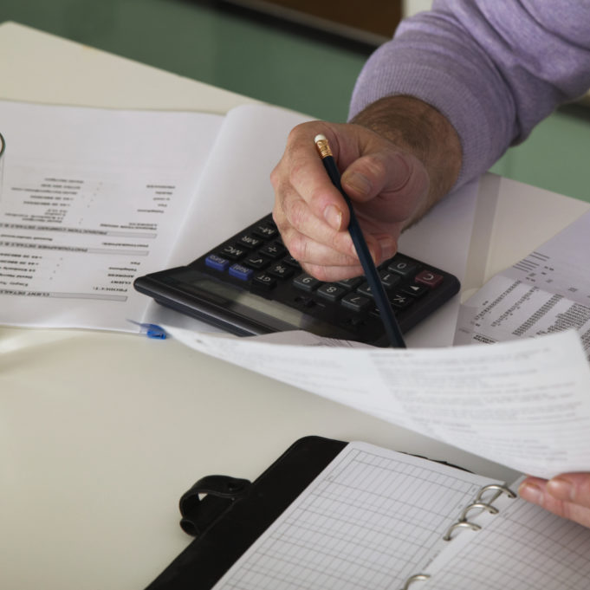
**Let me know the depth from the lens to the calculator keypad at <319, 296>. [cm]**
97.5 cm

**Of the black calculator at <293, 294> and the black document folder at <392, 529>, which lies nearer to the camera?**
the black document folder

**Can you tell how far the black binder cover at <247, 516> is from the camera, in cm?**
81.7 cm

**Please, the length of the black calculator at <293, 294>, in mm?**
225 mm

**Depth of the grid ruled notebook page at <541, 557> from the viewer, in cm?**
78.9 cm

